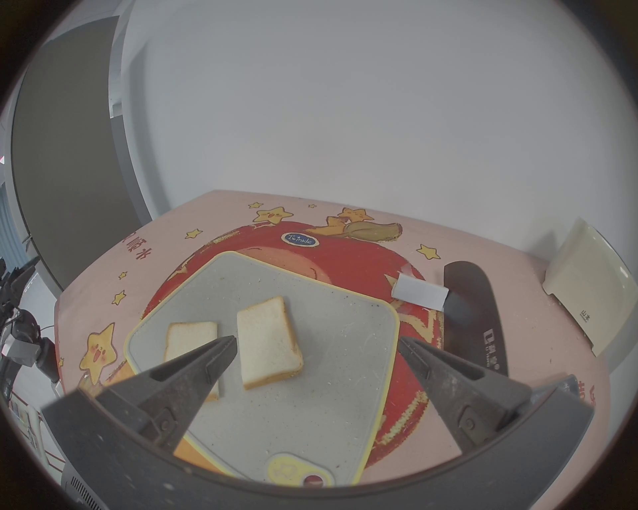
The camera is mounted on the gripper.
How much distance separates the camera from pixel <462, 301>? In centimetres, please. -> 13.0 cm
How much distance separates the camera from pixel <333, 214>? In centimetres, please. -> 35.4 cm
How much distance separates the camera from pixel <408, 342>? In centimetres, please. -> 8.4 cm
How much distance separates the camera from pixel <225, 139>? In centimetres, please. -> 40.2 cm
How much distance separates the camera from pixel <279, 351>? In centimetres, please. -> 13.0 cm
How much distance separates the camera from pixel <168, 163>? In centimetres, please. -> 53.8 cm
